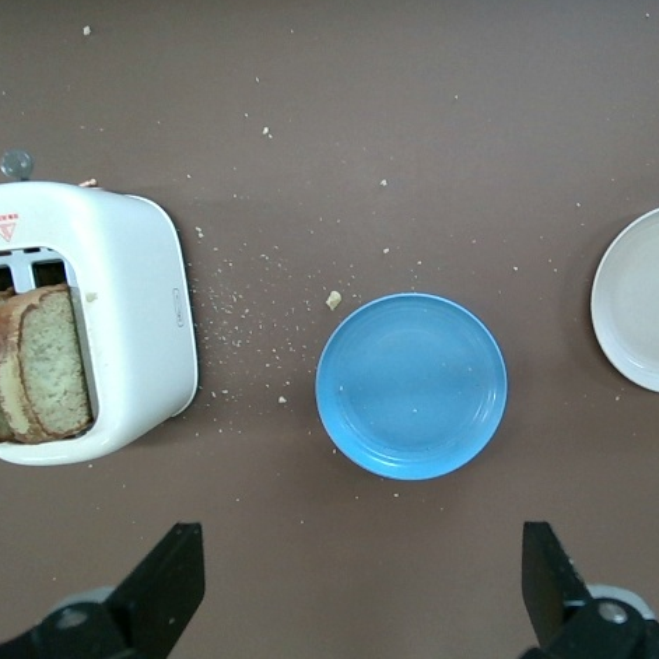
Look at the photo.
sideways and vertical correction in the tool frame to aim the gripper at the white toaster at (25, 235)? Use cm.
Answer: 27.1 centimeters left, then 11.1 centimeters up
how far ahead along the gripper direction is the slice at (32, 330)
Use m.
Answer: about 0.211 meters
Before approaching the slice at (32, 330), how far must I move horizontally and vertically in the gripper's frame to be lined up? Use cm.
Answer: 24.3 centimeters left, then 4.3 centimeters up
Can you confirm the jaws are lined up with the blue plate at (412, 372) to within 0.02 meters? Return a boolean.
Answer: false
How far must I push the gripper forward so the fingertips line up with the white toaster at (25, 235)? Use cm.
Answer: about 25.0 centimeters
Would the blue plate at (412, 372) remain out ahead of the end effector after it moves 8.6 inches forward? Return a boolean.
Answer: true
